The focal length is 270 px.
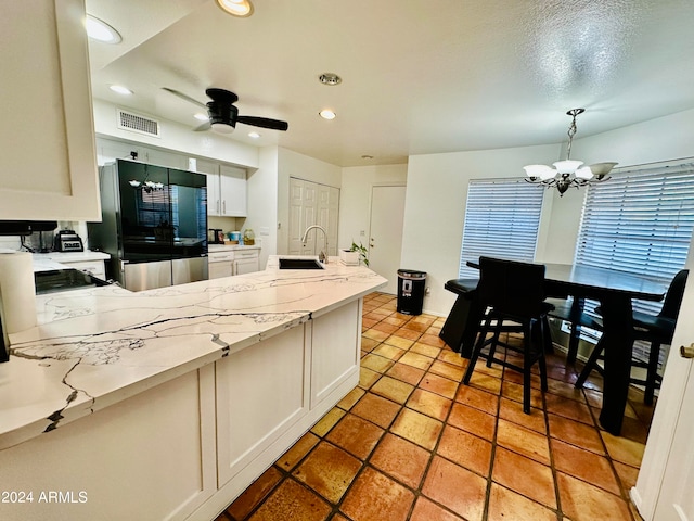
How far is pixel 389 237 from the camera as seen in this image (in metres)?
4.95

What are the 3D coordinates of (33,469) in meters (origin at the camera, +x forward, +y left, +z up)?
(0.68, 0.79, -0.53)

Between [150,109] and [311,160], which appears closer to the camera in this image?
[150,109]

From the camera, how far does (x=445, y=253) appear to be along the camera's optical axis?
12.8 ft

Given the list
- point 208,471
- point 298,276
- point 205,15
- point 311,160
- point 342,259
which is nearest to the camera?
point 208,471

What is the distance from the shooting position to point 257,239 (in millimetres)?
4301

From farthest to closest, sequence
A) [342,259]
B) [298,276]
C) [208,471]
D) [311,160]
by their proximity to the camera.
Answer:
1. [311,160]
2. [342,259]
3. [298,276]
4. [208,471]

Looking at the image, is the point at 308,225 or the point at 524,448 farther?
the point at 308,225

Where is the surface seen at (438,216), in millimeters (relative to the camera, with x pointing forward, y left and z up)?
(3895, -1311, 628)

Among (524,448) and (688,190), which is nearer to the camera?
(524,448)

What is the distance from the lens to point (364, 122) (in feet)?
9.25

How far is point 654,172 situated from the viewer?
7.82ft

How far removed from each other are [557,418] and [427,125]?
8.92 feet

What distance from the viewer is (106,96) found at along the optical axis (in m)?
2.48

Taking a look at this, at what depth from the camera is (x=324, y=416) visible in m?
1.83

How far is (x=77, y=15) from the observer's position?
2.46ft

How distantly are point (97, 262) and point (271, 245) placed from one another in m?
1.99

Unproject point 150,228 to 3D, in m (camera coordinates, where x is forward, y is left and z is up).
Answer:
(2.86, 2.07, 0.34)

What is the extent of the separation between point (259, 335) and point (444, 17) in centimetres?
174

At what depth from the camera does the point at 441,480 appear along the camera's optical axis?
55.6 inches

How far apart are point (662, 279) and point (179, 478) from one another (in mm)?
3622

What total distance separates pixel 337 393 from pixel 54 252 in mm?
3171

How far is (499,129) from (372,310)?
8.89 feet
